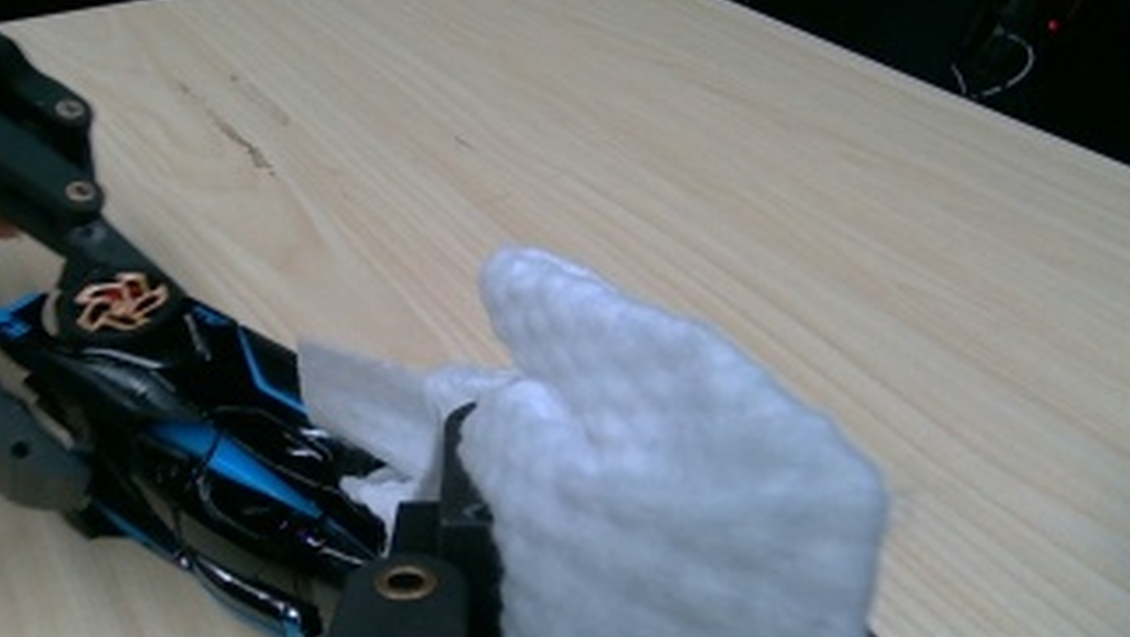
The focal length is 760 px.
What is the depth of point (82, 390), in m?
0.142
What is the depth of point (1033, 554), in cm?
19.4
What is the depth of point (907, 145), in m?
0.349
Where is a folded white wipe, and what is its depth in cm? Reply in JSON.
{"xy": [673, 512], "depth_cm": 6.5}
